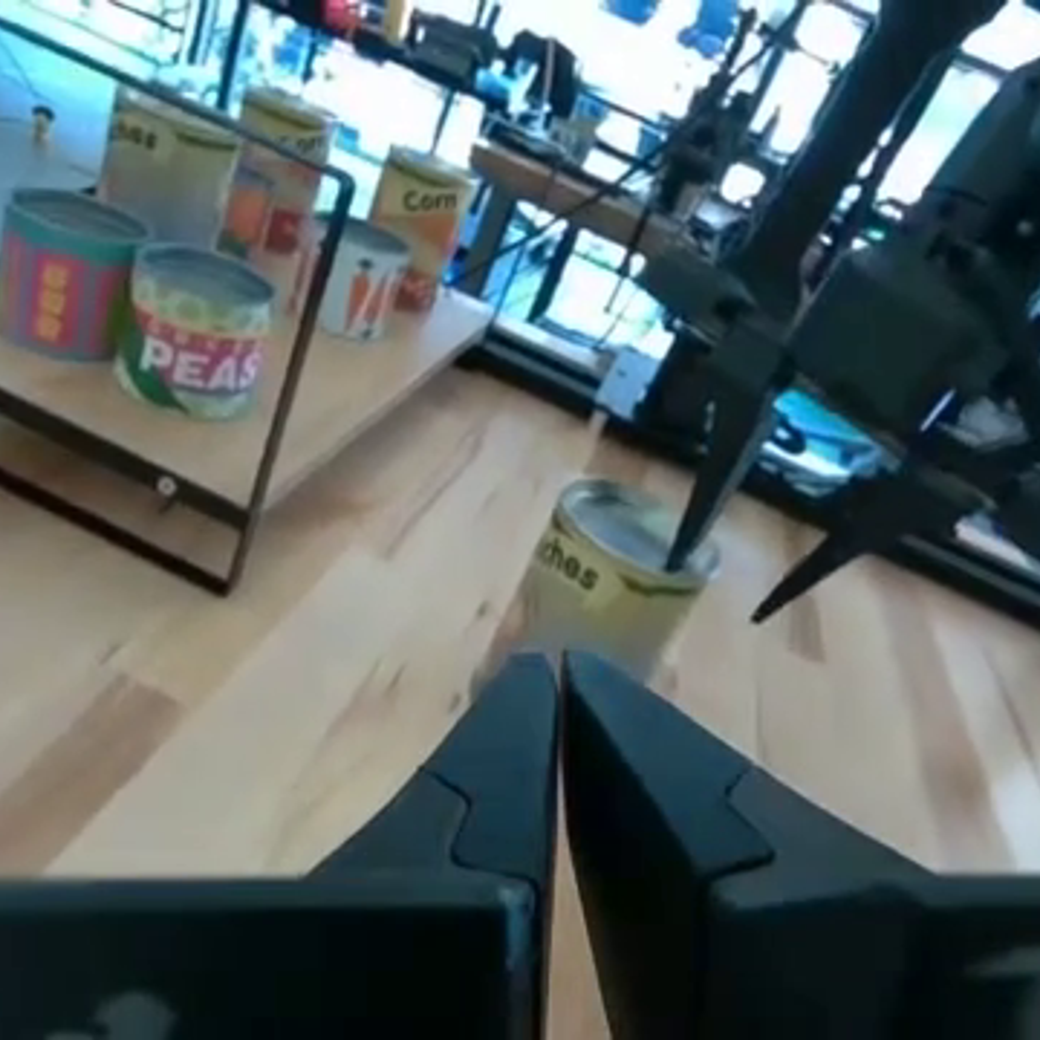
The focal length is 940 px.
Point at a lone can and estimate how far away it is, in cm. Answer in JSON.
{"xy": [613, 564], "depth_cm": 34.4}
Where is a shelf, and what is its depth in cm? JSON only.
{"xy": [400, 365], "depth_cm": 57.5}
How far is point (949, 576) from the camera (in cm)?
73.2
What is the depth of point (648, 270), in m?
0.346
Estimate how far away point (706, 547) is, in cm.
37.4
